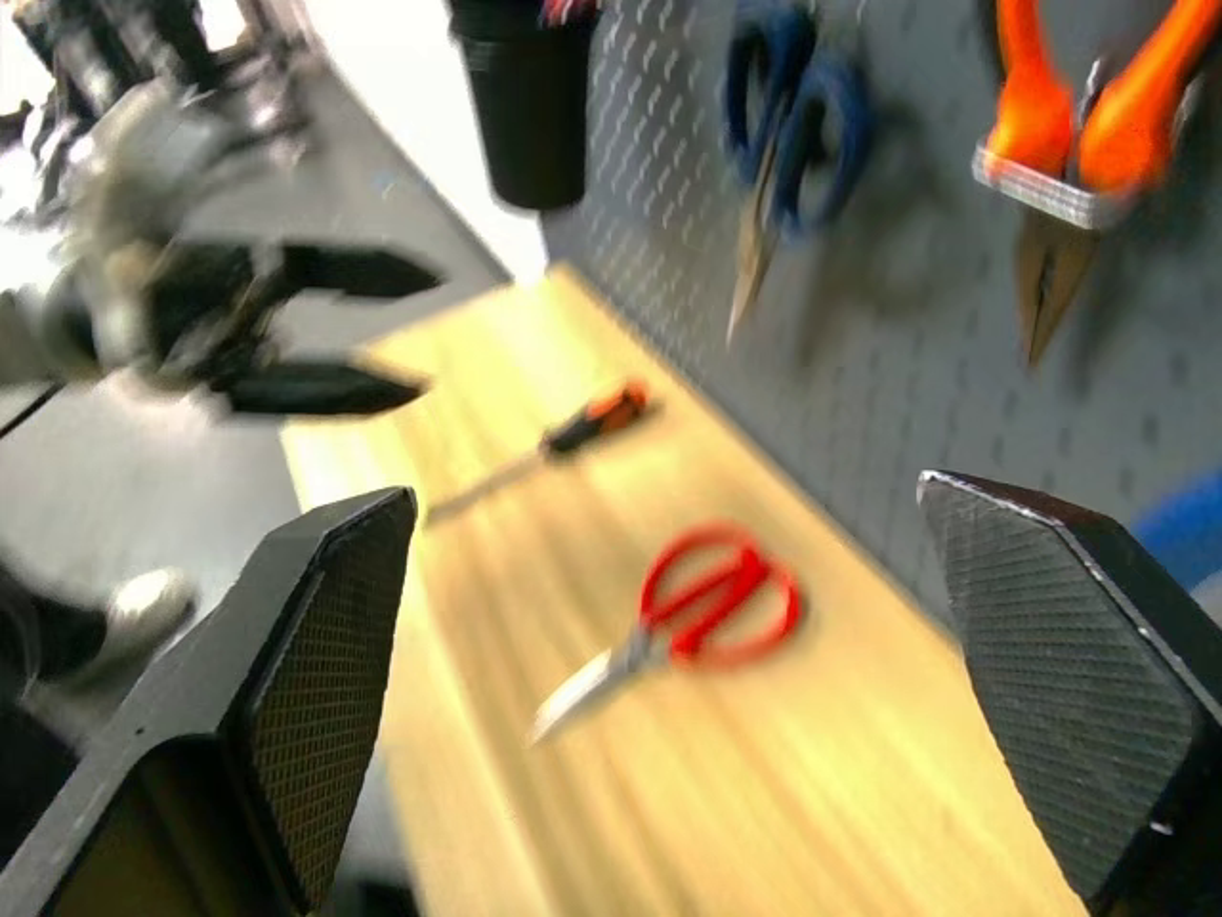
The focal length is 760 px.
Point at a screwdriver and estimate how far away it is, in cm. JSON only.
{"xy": [617, 411], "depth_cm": 53.0}
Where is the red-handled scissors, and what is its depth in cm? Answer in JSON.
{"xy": [694, 610], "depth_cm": 41.7}
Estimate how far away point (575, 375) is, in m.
0.585
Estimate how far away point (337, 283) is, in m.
0.340
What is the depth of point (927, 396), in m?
0.322
